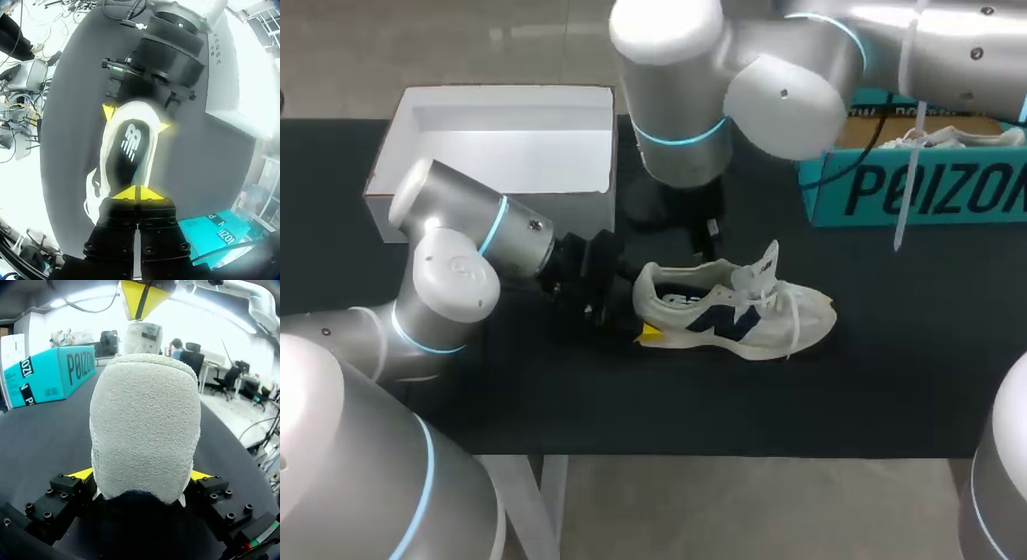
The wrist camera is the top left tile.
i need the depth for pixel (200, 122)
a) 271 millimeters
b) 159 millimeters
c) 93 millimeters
a)
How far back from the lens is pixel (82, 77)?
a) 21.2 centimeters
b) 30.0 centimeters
a)
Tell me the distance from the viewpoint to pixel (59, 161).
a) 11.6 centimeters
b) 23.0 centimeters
b)
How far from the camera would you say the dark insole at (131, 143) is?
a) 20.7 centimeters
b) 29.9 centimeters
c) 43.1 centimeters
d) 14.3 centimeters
a)
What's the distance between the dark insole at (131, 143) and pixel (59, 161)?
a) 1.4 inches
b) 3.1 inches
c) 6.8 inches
c)
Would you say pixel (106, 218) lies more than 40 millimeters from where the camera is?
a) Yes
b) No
a)
